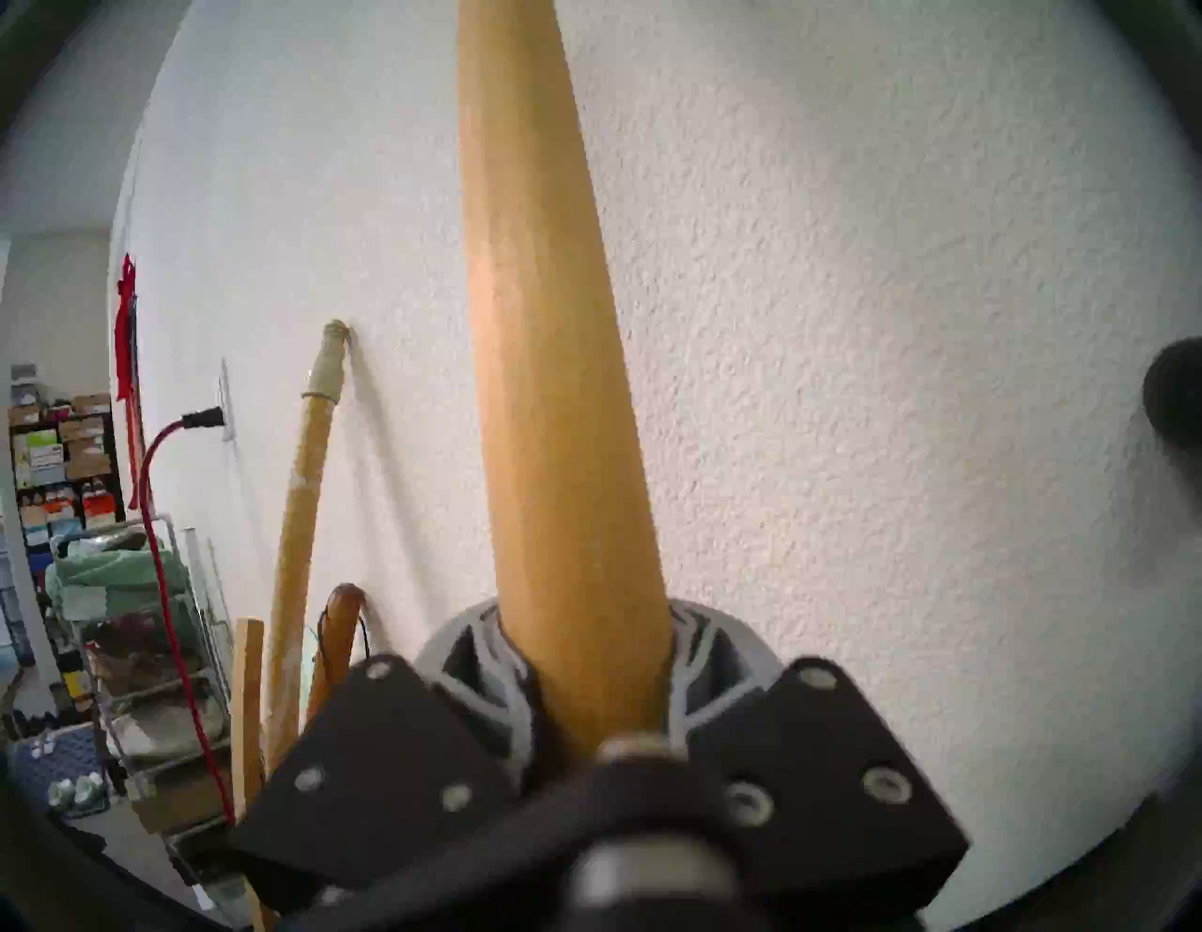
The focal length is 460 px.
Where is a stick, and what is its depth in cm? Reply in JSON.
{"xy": [553, 390], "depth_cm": 8.5}
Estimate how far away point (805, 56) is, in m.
0.162
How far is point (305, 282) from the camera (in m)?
0.415
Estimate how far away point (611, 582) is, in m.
0.080
